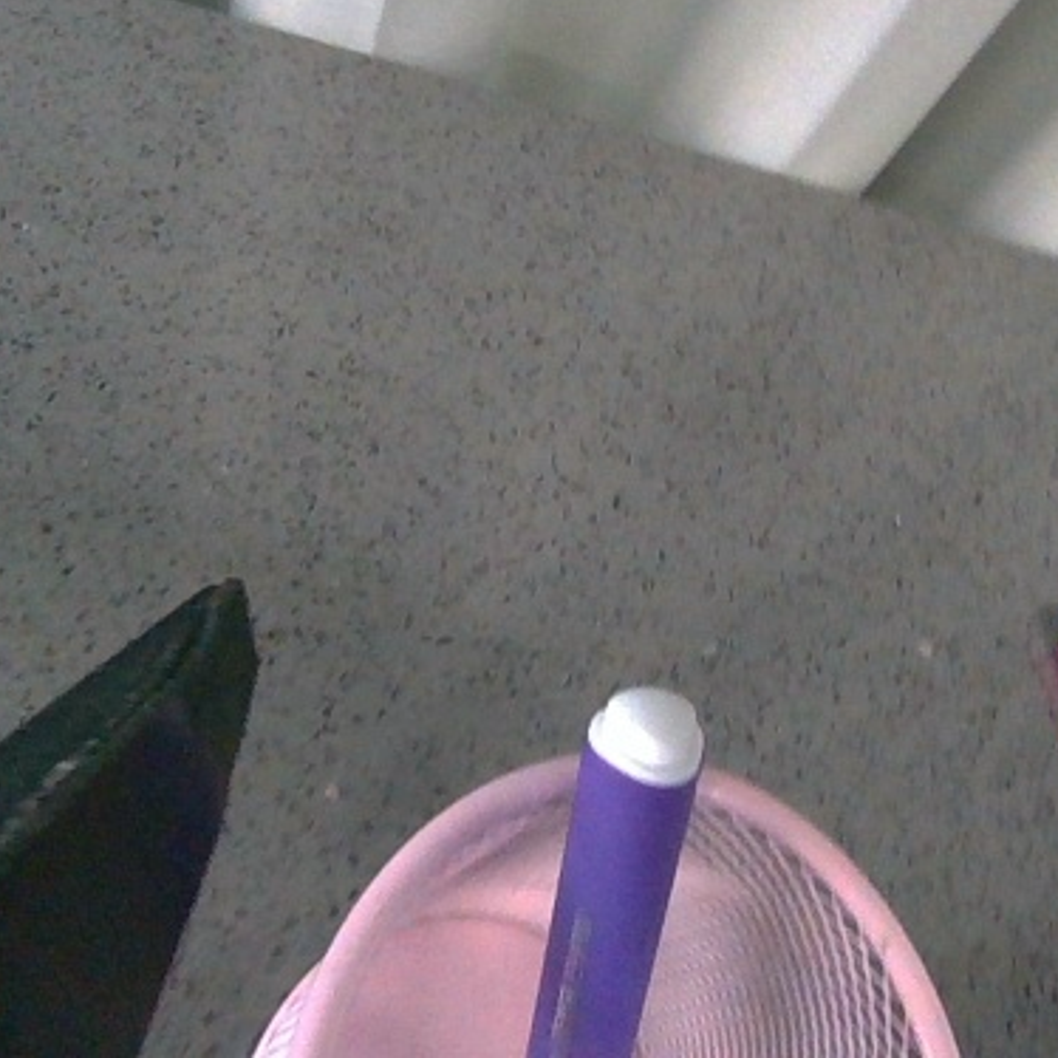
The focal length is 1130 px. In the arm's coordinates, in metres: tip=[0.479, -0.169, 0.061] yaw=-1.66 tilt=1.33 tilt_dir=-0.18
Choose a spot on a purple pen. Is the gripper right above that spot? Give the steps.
Purple pen: pixel (615, 889)
Where the gripper would land: (481, 879)
Error right in the image ≈ 0.015 m
Error up in the image ≈ -0.003 m
Image right, in the arm's axes = (cos(yaw), sin(yaw)) = (cos(-1.66), sin(-1.66)) = (-0.089, -0.996)
Image up, in the arm's axes = (-sin(yaw), cos(yaw)) = (0.996, -0.089)
Move = error right · image right + error up · image up = 0.015 · (-0.089, -0.996) + (-0.003) · (0.996, -0.089) = (-0.004, -0.015) m
Target = tip + move = (0.479, -0.169) + (-0.004, -0.015) = (0.475, -0.184) m
Distance to move = √((-0.004)² + (-0.015)²) = 0.016 m
Lined up (within 0.02 m)? 0.016 < 0.02, so yes
